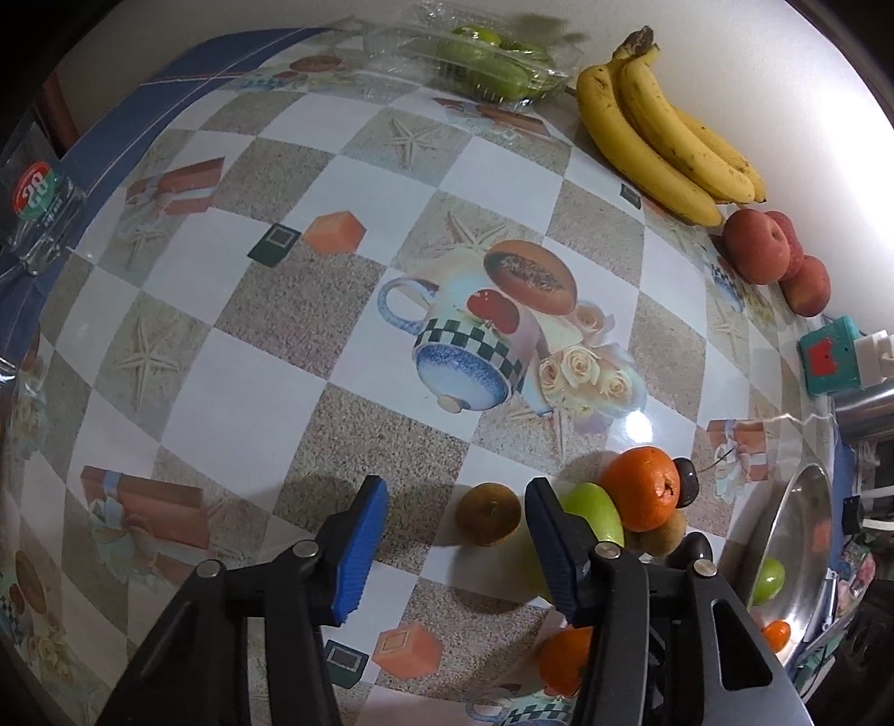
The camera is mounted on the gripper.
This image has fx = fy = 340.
1. Can you estimate how wide the kiwi seen at x=489, y=512 actually is?
1.0 inches
2. What distance is the kiwi seen at x=489, y=512 from the camera at?
4.8 inches
